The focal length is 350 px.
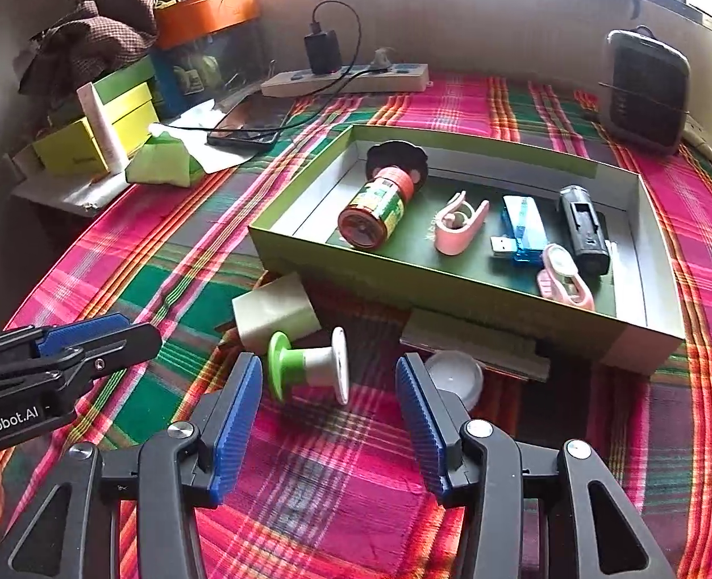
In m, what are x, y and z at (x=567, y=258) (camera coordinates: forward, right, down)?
(0.163, 0.115, -0.015)

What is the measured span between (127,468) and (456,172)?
0.891ft

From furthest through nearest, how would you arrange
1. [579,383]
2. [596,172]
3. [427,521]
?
[596,172]
[579,383]
[427,521]

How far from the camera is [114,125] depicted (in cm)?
40.5

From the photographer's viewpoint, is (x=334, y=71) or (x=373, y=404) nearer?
(x=373, y=404)

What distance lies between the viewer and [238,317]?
0.561 feet

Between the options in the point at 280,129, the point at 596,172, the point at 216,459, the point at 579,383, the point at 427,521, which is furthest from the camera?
the point at 280,129

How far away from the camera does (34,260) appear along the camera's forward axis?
0.74 meters

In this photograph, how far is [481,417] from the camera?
14.2 cm

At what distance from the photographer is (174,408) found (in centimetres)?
16.0

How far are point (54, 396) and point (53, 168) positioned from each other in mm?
680

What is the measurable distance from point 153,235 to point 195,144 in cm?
10.0

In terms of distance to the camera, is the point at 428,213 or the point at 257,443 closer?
the point at 257,443

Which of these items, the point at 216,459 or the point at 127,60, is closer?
the point at 216,459

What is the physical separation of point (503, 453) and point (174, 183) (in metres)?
0.36

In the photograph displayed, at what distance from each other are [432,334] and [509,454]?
0.305 ft

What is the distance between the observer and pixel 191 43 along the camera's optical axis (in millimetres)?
453

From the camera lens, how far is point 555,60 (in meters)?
0.40

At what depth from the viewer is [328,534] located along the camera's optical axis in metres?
0.12

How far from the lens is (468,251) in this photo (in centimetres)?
20.6

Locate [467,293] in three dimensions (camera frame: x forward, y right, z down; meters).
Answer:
(0.151, 0.050, 0.002)

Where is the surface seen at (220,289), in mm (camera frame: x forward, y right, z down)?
(213, -86, 1)

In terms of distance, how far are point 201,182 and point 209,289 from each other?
0.17 m
